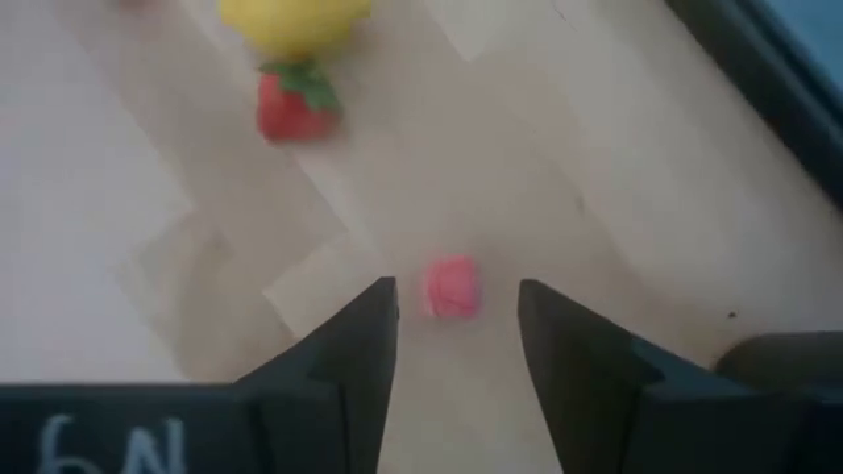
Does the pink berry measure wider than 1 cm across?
yes
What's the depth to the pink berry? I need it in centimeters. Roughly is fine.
About 19 cm from the camera.
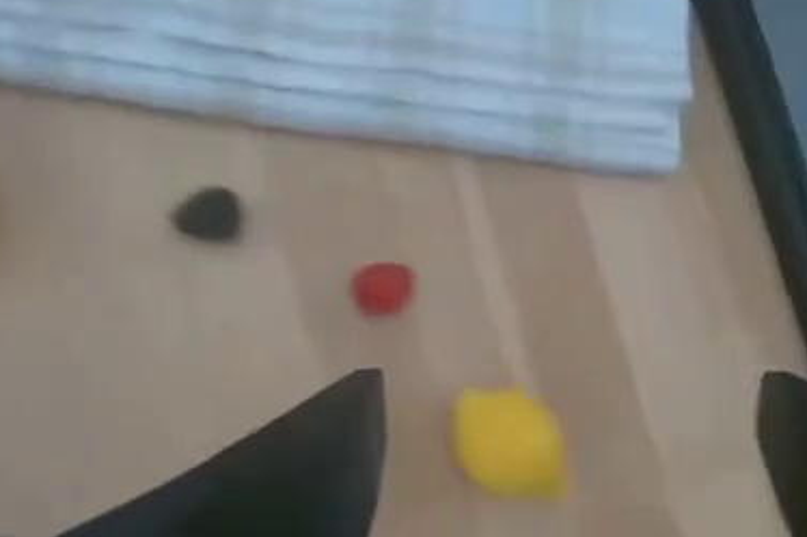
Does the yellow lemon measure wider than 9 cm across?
no
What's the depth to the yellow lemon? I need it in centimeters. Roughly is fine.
About 29 cm from the camera.
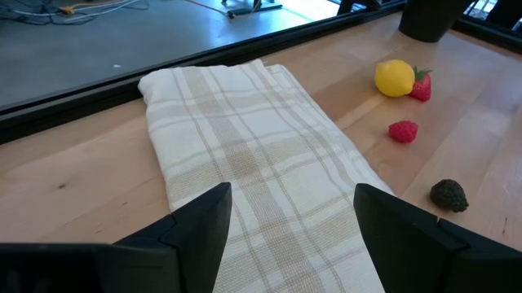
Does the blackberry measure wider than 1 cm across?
yes
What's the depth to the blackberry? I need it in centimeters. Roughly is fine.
About 22 cm from the camera.
